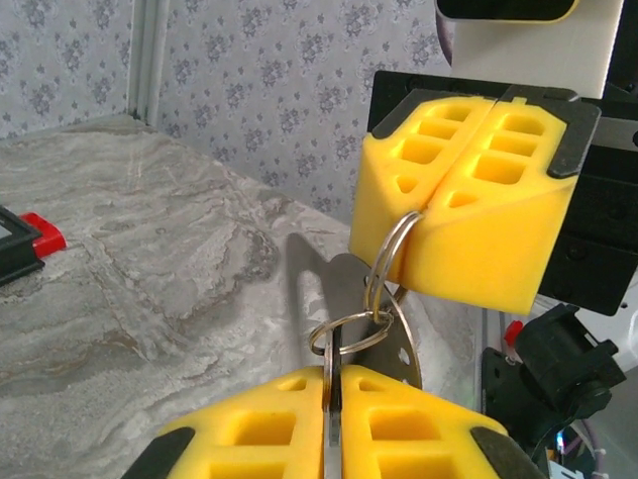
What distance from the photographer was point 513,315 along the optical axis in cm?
62.0

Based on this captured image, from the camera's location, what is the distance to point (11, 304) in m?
0.364

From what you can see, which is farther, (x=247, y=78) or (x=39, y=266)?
(x=247, y=78)

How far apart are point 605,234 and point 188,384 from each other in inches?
13.42

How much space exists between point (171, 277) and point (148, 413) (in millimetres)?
166

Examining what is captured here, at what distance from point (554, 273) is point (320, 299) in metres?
0.388

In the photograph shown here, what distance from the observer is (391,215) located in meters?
0.083

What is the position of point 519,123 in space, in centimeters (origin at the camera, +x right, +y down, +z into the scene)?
(5.4, -3.1, 10.6)

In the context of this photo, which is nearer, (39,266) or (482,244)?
(482,244)

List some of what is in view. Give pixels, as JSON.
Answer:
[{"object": "keyring", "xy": [389, 256]}, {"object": "thin metal strip", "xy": [332, 426]}, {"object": "smaller ring", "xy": [347, 337]}]

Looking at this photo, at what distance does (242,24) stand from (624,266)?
713 mm

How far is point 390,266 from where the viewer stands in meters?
0.081

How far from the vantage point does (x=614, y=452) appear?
0.458m

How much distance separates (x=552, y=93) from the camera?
0.379 ft

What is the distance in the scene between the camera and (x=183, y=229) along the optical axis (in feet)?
1.743

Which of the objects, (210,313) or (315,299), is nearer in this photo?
(210,313)

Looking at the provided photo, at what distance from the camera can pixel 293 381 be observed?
8.2 centimetres

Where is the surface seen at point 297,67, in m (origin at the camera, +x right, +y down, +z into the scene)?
(-0.037, -0.297, 0.683)
